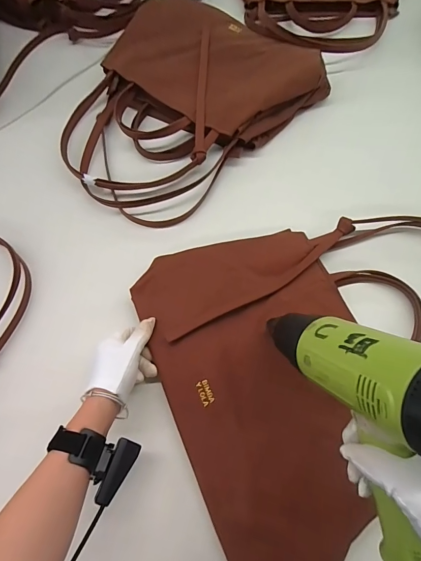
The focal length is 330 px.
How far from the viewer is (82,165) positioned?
2.085ft

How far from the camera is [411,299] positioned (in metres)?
0.476

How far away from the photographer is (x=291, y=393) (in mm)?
429

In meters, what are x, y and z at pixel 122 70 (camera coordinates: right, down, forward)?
(-0.179, -0.426, 0.668)

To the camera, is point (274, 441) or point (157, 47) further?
point (157, 47)

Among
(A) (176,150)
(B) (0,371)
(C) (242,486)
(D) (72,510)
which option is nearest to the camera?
(D) (72,510)

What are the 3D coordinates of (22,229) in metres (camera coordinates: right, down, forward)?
(-0.320, -0.086, 0.565)

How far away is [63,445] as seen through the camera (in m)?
0.358

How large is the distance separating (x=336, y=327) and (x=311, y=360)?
0.126 ft

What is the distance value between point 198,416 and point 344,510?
0.195 metres

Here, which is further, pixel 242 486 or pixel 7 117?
pixel 7 117

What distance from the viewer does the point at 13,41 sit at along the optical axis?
89.1 centimetres

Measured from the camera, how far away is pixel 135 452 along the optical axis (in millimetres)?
405

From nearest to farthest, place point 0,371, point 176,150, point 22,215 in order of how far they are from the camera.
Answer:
point 0,371
point 22,215
point 176,150

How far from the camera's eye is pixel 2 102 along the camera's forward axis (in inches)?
28.68

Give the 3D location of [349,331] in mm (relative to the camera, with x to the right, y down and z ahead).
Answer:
(121, 44, 286)

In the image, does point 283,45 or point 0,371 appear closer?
point 0,371

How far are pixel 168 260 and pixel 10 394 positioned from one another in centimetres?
32.0

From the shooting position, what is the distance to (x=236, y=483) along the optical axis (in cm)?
40.2

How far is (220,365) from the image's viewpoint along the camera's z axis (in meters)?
0.458

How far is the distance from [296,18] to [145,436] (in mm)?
916

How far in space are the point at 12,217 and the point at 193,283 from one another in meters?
0.338

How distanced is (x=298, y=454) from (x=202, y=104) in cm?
61.8
